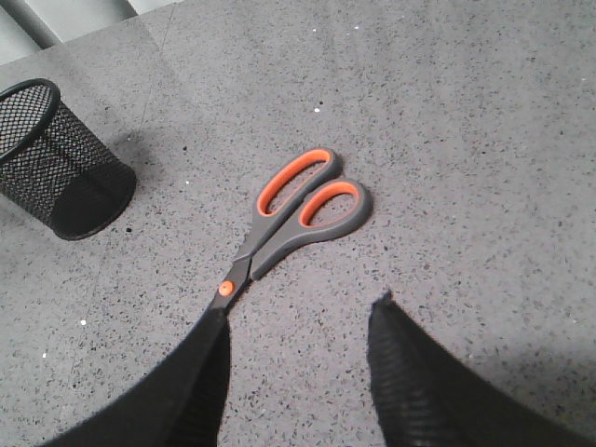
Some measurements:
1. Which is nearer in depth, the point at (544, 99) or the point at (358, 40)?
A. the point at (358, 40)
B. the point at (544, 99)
B. the point at (544, 99)
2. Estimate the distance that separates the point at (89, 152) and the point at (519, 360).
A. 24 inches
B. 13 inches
B. 13 inches
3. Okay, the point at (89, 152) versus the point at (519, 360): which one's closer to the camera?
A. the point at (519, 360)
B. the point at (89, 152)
A. the point at (519, 360)
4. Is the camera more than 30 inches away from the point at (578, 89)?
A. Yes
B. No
B. No
